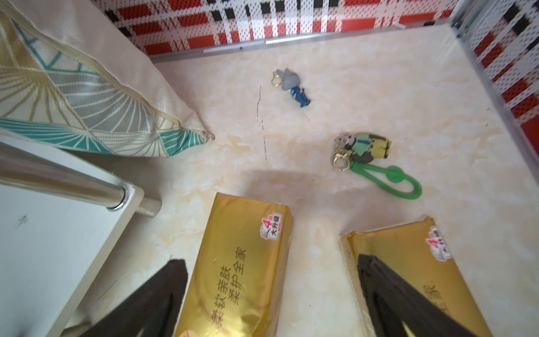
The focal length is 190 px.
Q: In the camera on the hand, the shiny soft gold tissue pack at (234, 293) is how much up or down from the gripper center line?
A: Down: 8.0 cm
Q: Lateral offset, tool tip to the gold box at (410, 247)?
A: Right: 12.0 cm
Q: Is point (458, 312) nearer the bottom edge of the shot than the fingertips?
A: Yes
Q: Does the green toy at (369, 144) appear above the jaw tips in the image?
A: Yes
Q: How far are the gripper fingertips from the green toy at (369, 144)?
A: 23.2 cm
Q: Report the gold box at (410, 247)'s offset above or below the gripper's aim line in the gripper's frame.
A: Down: 4.5 cm
